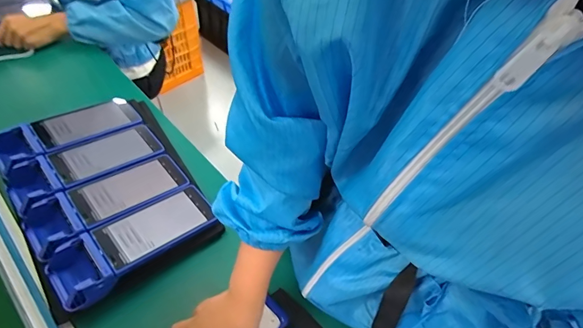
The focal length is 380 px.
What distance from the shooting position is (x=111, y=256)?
0.495m

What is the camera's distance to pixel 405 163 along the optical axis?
226 millimetres

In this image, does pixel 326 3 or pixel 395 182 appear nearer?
pixel 326 3

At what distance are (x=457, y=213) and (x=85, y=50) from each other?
88.2 centimetres

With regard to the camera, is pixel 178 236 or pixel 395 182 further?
pixel 178 236

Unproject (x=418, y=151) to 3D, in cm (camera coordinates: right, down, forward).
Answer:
(7.2, -0.7, 21.7)

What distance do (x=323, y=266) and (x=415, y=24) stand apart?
29.1cm

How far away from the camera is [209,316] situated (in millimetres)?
425

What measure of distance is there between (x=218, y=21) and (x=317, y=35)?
1.829 meters

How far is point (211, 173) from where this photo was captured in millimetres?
706

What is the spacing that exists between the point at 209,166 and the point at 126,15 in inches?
15.16

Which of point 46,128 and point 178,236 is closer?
point 178,236

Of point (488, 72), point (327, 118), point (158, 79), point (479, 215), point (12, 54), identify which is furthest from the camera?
point (158, 79)

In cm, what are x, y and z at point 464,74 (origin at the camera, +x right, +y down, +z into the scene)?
(7.9, -4.1, 17.6)

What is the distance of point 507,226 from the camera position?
0.212 m

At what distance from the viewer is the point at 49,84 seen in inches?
33.28

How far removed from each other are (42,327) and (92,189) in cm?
19.1

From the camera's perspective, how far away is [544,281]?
0.646 feet

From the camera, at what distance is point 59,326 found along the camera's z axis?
0.491 meters

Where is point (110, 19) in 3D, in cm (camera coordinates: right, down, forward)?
(-38.3, -30.4, 81.0)

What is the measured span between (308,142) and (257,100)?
0.188ft

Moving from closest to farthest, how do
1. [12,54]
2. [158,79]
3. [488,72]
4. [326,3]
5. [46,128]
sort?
[488,72] → [326,3] → [46,128] → [12,54] → [158,79]

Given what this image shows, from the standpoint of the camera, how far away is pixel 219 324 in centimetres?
41.3
